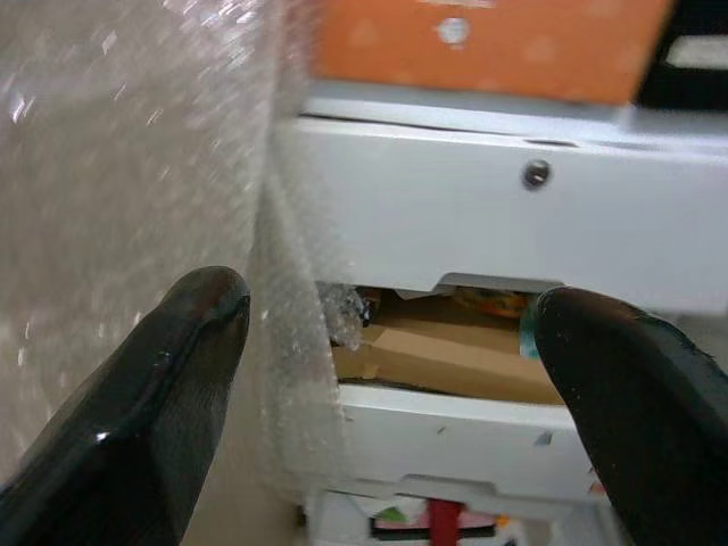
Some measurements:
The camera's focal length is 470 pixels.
Find how much deeper the spot at x=588, y=218 is than the spot at x=646, y=495 in this image.
(a) 0.596 meters (b) 2.443 meters (c) 0.295 meters (d) 1.207 meters
=> (c) 0.295 meters
Where along the depth axis is the spot at x=711, y=223, counting from the camera?
(a) 0.356 meters (b) 0.660 meters
=> (a) 0.356 meters
Depth of the spot at x=356, y=218 from the viewer?
(a) 0.685 meters (b) 1.253 meters (c) 0.375 meters (d) 0.205 meters
=> (c) 0.375 meters
